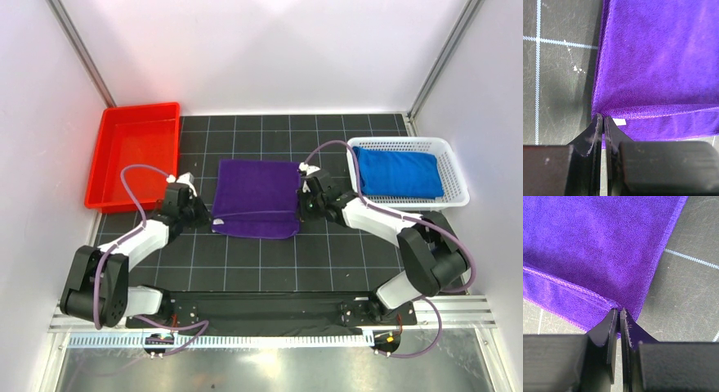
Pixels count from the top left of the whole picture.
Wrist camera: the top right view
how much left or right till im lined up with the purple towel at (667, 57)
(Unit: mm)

80 millimeters to the right.

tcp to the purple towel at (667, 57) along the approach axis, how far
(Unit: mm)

86 millimeters.

